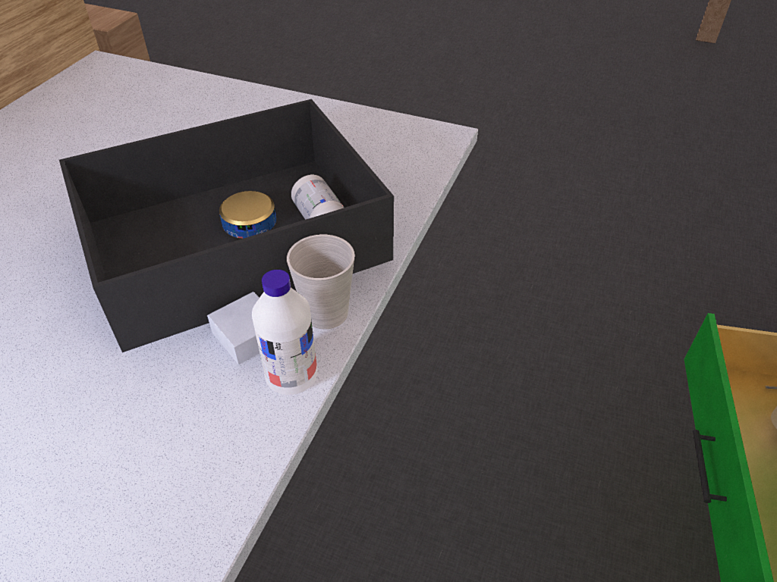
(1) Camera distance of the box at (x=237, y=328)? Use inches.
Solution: 32.8
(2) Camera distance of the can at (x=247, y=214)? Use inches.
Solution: 39.2
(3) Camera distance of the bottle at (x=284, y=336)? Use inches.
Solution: 28.6
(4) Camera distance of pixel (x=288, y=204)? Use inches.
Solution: 42.1
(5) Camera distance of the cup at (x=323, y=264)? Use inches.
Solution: 34.8
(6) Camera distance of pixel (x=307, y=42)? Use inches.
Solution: 122.2
